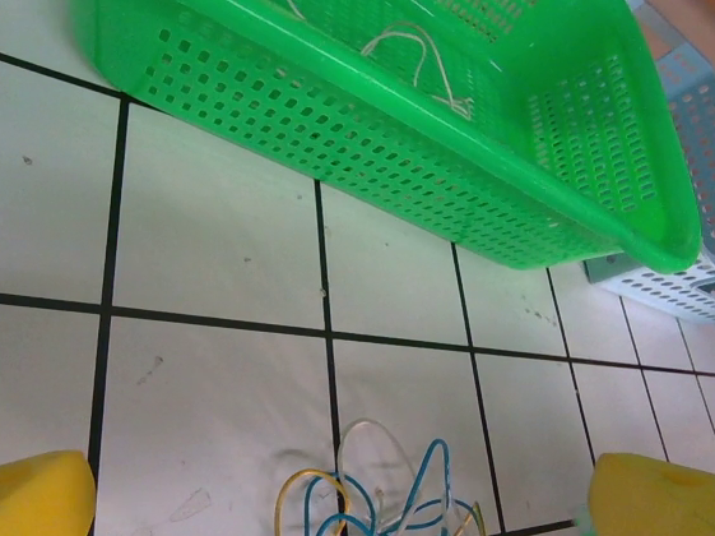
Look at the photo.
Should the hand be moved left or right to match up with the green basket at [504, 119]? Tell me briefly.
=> To reach the green basket at [504, 119], the hand has to go right.
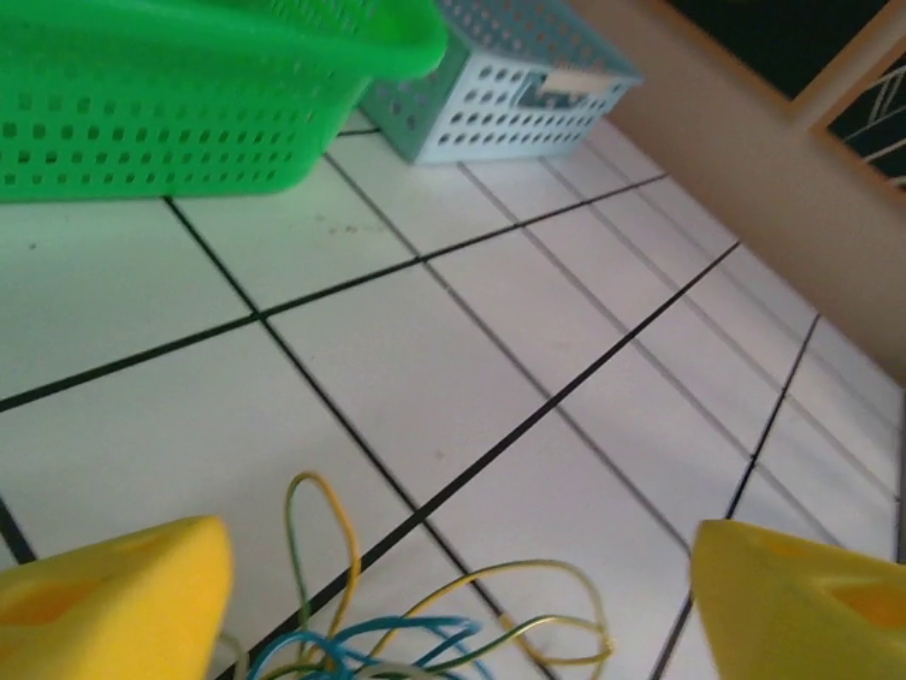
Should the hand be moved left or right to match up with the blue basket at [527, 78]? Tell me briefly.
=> To reach the blue basket at [527, 78], the hand has to go right.
